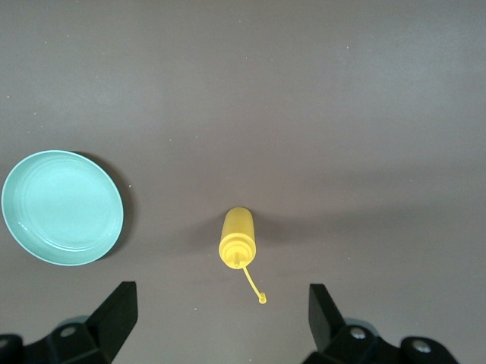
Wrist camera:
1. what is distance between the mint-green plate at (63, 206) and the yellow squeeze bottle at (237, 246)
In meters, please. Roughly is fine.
0.33 m
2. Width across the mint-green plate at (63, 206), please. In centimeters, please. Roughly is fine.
20 cm
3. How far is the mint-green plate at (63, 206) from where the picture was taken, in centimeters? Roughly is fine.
50 cm
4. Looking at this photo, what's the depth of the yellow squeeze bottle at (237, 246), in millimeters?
361 mm
